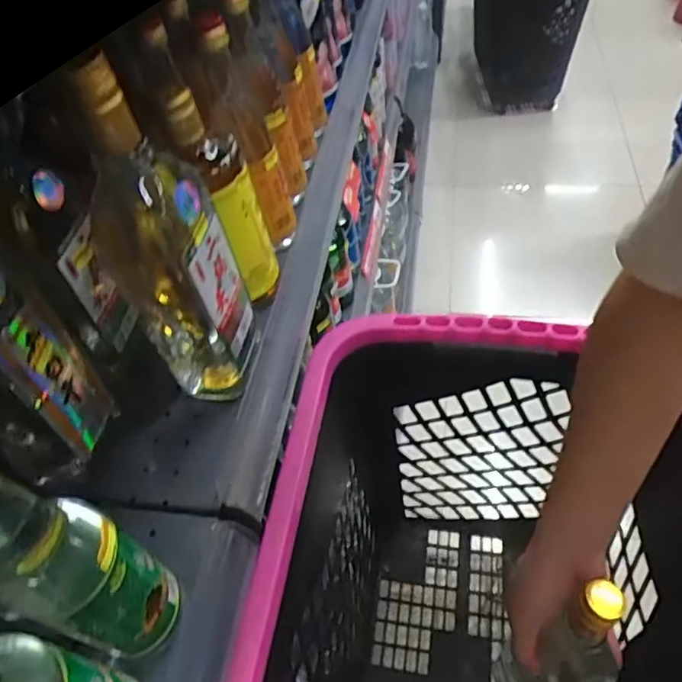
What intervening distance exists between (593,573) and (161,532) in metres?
0.339

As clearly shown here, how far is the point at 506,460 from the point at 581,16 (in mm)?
1580

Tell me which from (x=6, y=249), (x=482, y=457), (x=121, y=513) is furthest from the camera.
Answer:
(x=482, y=457)

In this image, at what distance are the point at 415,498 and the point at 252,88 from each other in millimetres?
610

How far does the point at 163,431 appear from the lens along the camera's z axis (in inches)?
17.52

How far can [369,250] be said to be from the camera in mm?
1027

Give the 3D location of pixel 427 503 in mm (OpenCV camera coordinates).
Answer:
(132, 247, 855)

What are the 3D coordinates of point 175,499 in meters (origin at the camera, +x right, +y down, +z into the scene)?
(-0.120, 0.115, 0.408)

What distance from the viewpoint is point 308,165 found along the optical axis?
657 mm

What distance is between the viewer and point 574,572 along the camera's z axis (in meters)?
0.456

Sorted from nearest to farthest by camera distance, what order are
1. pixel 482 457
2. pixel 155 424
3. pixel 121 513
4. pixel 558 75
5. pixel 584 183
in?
pixel 121 513, pixel 155 424, pixel 482 457, pixel 558 75, pixel 584 183

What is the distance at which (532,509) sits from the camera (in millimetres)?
806

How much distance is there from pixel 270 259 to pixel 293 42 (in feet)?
0.847

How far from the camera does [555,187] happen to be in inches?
92.58

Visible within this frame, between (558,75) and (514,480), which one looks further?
(558,75)

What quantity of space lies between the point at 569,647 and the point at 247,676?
0.839ft

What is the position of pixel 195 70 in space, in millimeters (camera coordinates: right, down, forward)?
(-122, -227, 473)

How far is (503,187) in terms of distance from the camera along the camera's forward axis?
6.881ft

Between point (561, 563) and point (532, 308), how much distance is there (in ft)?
7.259

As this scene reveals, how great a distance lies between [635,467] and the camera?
1.417 feet

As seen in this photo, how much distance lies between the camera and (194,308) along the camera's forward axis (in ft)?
1.283

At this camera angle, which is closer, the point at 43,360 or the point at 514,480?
the point at 43,360

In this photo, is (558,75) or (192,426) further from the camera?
(558,75)
